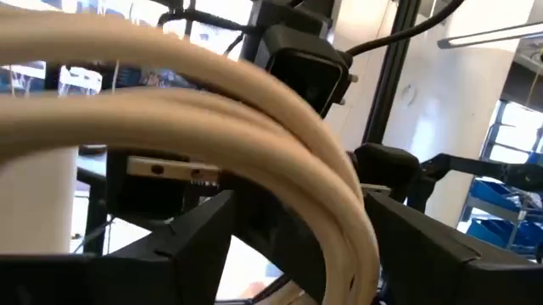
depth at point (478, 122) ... 317 centimeters
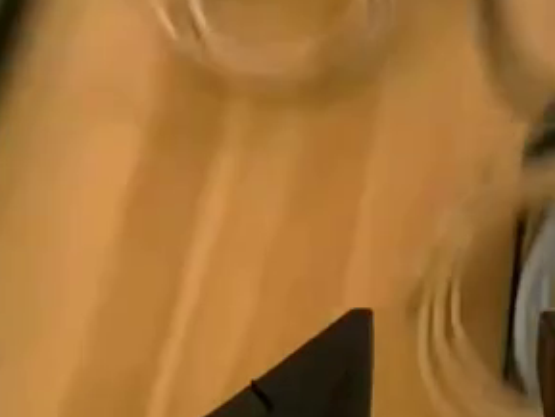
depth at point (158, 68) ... 44 centimeters
